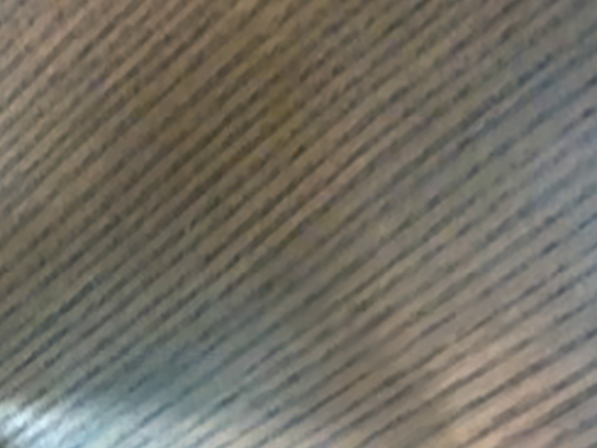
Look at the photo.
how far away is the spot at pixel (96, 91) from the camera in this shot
9.6 cm

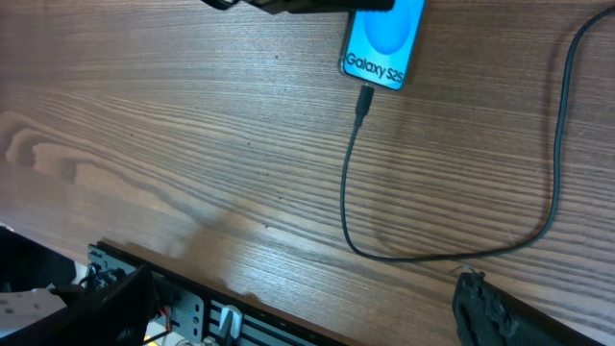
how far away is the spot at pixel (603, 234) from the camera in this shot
24.0 cm

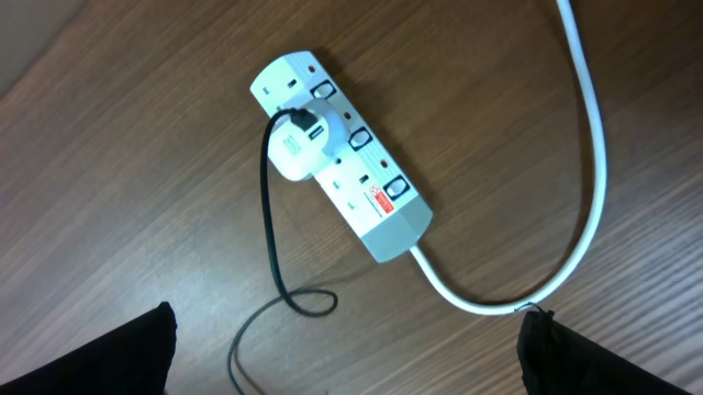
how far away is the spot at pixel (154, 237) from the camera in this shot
38.3 cm

